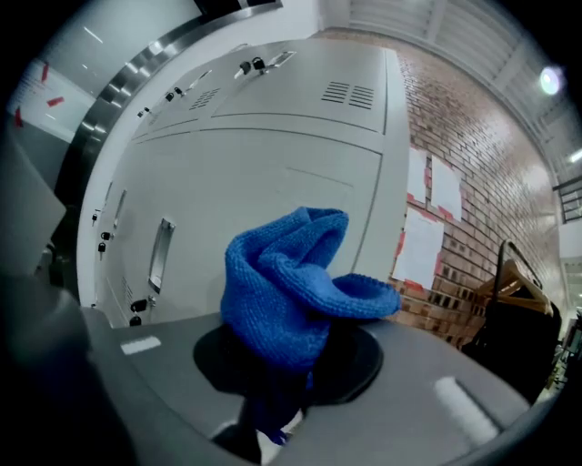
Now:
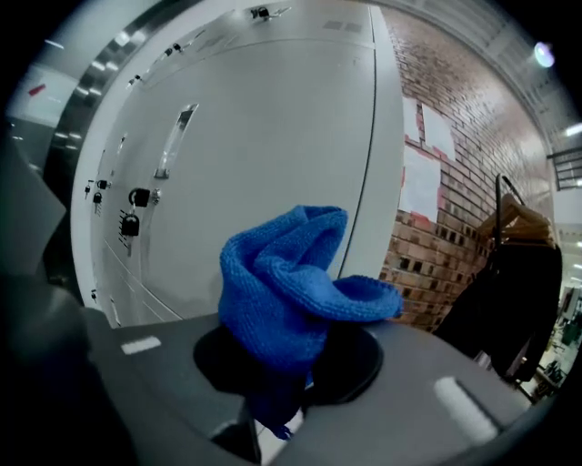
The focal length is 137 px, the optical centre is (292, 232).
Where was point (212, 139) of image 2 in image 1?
[188, 289]
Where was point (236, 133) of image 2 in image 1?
[206, 297]
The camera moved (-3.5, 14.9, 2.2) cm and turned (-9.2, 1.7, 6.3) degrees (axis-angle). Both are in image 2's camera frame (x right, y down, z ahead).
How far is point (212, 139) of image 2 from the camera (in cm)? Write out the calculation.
Same point in image 1: (188, 289)
Lens distortion: too large to triangulate
Depth ≈ 11.1 cm
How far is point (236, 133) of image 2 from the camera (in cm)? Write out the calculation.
Same point in image 1: (206, 297)
Lens distortion: too large to triangulate
Depth ≈ 10.7 cm
